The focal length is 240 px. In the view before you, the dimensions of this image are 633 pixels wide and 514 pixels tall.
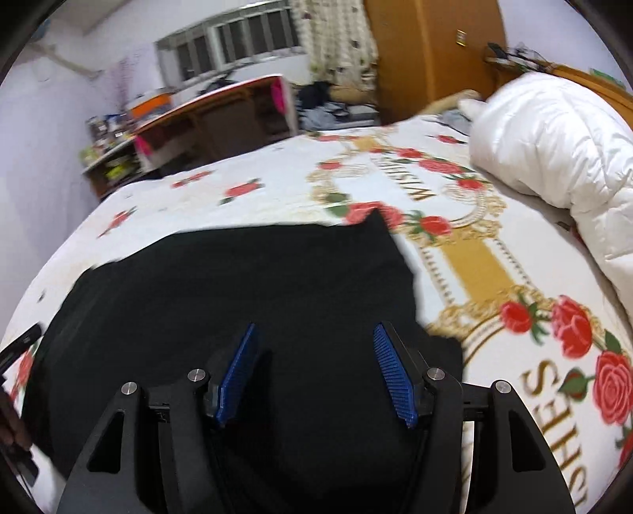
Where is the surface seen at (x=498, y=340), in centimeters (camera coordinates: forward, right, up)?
(19.0, 19.1, -7.8)

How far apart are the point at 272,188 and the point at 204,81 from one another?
1507mm

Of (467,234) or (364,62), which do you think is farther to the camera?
(364,62)

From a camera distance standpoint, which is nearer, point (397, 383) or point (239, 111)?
point (397, 383)

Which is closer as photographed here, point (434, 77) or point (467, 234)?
point (467, 234)

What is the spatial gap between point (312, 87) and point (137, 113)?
1260mm

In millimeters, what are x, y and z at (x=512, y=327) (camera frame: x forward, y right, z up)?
(195, 218, -67)

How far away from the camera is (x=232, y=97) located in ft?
3.189

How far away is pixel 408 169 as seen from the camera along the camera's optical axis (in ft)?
1.676

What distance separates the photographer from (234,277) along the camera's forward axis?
0.590ft

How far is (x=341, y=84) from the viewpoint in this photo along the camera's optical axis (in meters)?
1.254

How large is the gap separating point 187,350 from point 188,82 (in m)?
1.973

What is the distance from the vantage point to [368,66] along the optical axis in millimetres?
1165

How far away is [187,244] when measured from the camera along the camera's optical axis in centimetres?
21.2

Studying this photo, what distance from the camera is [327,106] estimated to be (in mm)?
1199

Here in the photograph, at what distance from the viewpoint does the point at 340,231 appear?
0.216 m

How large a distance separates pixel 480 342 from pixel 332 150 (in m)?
0.673

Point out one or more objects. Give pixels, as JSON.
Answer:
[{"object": "puffy quilt", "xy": [554, 130]}]
